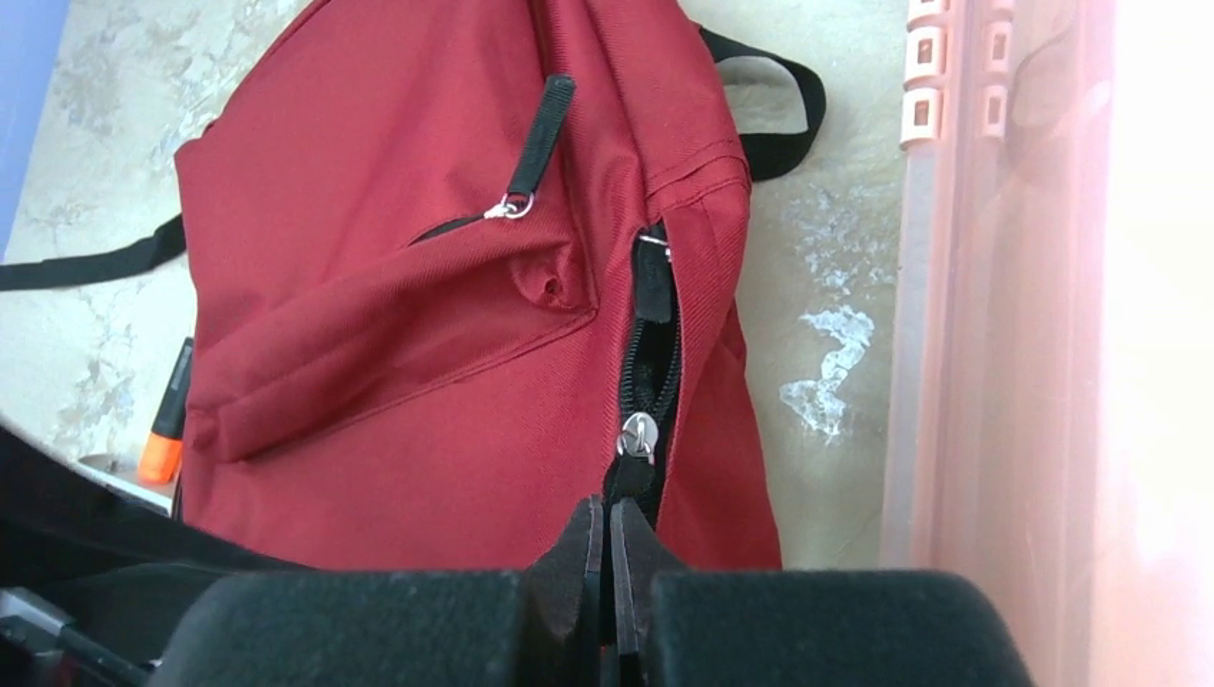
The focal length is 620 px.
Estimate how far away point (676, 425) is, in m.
0.19
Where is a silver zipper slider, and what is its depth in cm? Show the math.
Pixel: (639, 435)
Opposite edges: (633, 457), (648, 414)
Span in the image = sqrt((648 - 633)**2 + (457 - 414)**2) = 46 px
Physical span ~ 1.4 cm
Distance from the camera = focal length * physical span / span in the image = 620 * 1.4 / 46 = 18.9 cm
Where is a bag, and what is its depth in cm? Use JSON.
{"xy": [470, 354], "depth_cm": 25.1}
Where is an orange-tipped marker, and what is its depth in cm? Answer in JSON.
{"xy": [162, 450], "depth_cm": 44.6}
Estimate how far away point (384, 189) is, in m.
0.27
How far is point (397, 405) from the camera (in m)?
0.26
